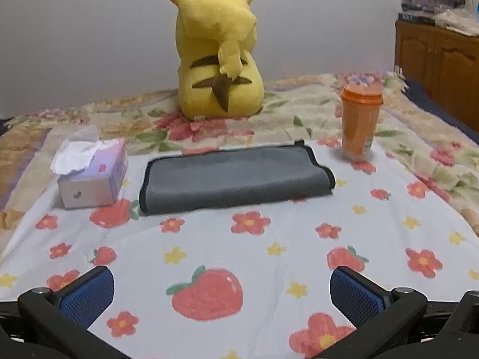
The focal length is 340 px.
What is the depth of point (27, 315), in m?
0.078
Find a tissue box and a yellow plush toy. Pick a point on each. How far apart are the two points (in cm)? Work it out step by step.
Tissue box: at (97, 185), depth ≈ 50.0 cm
Yellow plush toy: at (220, 79), depth ≈ 80.3 cm
Offset in the image plane ≈ 32.8 cm
Depth offset = 80.3 − 50.0 = 30.3 cm
Total distance = √(offset in the image plane² + depth offset²) = √(32.8² + 30.3²) = 44.7 cm
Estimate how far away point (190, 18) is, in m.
0.749
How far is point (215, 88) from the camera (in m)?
0.814
